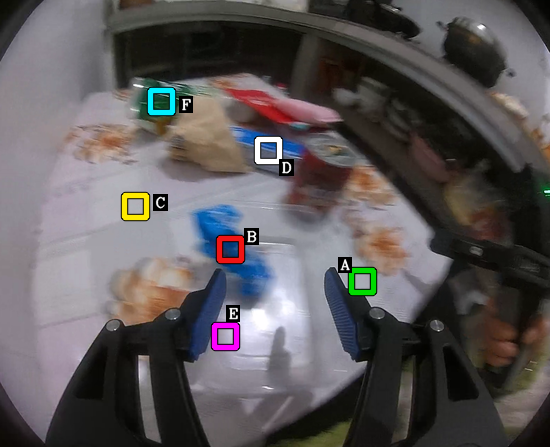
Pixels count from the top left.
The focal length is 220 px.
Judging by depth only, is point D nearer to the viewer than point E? No.
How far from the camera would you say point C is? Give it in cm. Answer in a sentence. Point C sits 22.4cm from the camera.
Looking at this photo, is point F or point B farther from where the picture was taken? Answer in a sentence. From the camera's viewpoint, the farther of point F and point B is point F.
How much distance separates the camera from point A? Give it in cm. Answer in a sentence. In camera coordinates, point A has a depth of 23.0cm.
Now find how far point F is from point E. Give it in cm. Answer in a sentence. The distance separating point E and point F is roughly 31.9cm.
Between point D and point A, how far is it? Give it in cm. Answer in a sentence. In the real scene, point A and point D are separated by 20.4cm, point to point.
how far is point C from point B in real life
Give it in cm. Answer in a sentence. The estimated distance from point C to point B is 15.6cm.
